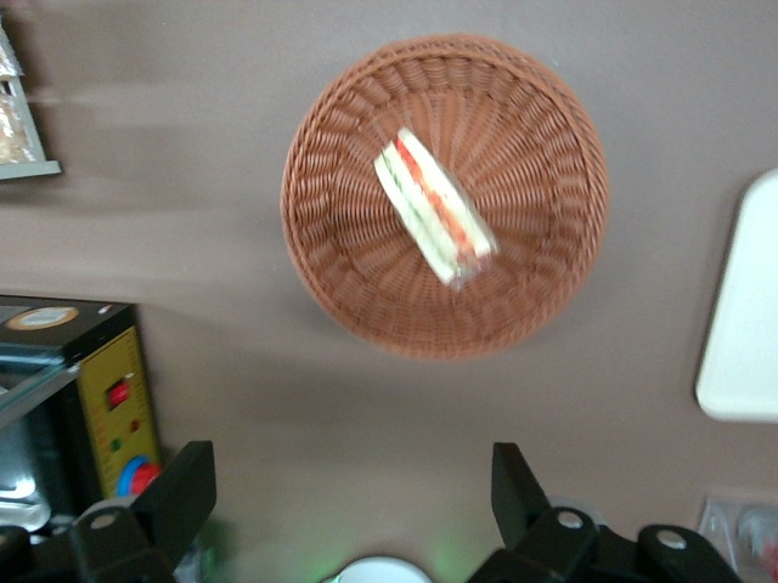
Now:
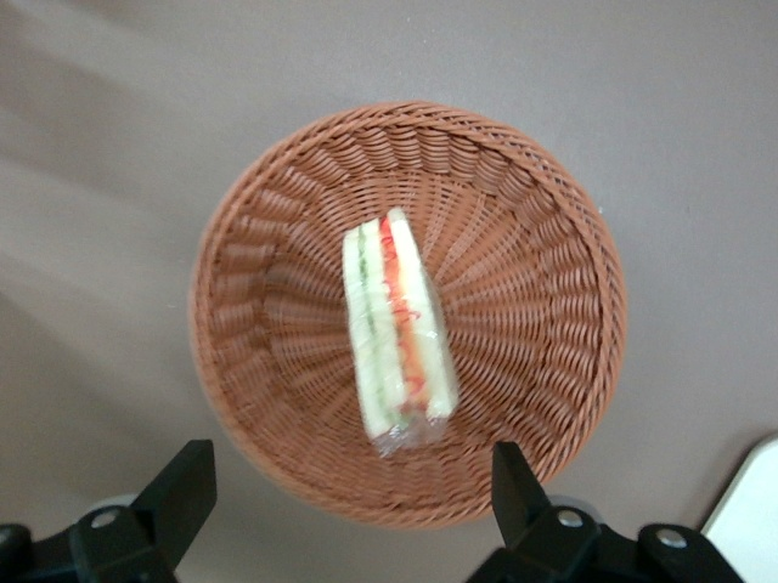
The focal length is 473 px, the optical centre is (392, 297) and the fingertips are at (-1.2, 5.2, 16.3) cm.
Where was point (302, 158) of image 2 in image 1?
[323, 122]
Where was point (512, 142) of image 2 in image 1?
[466, 45]
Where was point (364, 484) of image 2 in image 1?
[458, 333]
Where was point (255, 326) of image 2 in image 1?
[339, 255]
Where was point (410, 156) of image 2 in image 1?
[397, 87]
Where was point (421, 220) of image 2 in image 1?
[423, 130]
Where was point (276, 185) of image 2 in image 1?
[313, 149]
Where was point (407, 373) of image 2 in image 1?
[452, 234]
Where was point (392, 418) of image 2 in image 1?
[453, 264]
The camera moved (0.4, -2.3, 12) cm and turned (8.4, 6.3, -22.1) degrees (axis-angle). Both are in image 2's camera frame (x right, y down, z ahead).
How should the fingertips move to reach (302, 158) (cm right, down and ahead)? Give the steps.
Same point in image 1: (323, 122)
Lens distortion: small
With the camera's turn undone = (323, 122) rotated by (-8.4, -6.3, 22.1) degrees = (331, 172)
Shift in x = 331 - 302 = 29 px
Pixels from centre = 331 - 392 = -61 px
Depth = (focal length * move right - pixels from centre * move ahead) / shift = (473 * 0.4 - (-61) * 12) / 29 = (189.2 - (-732)) / 29 = 921.2 / 29 = 31.8 cm
Right of the camera = (x - centre x) * depth / focal length = (302 - 392) * 31.8 / 473 = -6.1 cm
Down from the camera = (y - centre y) * depth / focal length = (158 - 297) * 31.8 / 473 = -9.3 cm
From the fingertips = (right, down, depth) - fingertips = (-6.1, -9.3, 31.8) - (-1.2, 5.2, 16.3) = (-4.9, -14.5, 15.5) cm
Between the fingers? no
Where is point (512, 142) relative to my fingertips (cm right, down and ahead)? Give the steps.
Same point in image 1: (466, 45)
Lens distortion: small
With the camera's turn undone = (466, 45) rotated by (-8.4, -6.3, 22.1) degrees = (481, 163)
Shift in x = 481 - 512 = -31 px
Pixels from centre = 481 - 392 = 89 px
Depth = (focal length * move right - pixels from centre * move ahead) / shift = (473 * 0.4 - 89 * 12) / (-31) = (189.2 - 1068) / (-31) = -878.8 / (-31) = 28.3 cm
Right of the camera = (x - centre x) * depth / focal length = (512 - 392) * 28.3 / 473 = 7.2 cm
Down from the camera = (y - centre y) * depth / focal length = (142 - 297) * 28.3 / 473 = -9.3 cm
From the fingertips = (right, down, depth) - fingertips = (7.2, -9.3, 28.3) - (-1.2, 5.2, 16.3) = (8.4, -14.5, 12.0) cm
Between the fingers? no
